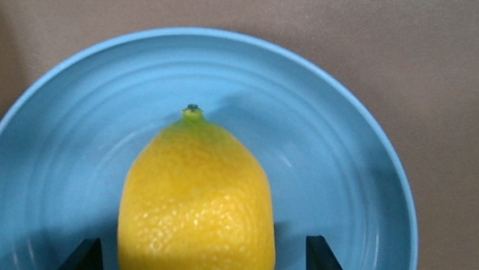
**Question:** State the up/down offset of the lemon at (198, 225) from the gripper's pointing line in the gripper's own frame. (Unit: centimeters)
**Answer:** up 3cm

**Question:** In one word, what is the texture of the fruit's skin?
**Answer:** Dimpled

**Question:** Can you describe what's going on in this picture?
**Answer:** A yellow lemon sits on a round blue plate, with its stem end pointing toward the top of the picture. The plate rests on a plain brown surface, and two dark gripper tips show at the bottom edge on either side of the lemon.

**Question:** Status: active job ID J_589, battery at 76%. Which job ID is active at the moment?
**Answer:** The active job ID is J_589.

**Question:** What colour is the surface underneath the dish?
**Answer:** The surface underneath is brown.

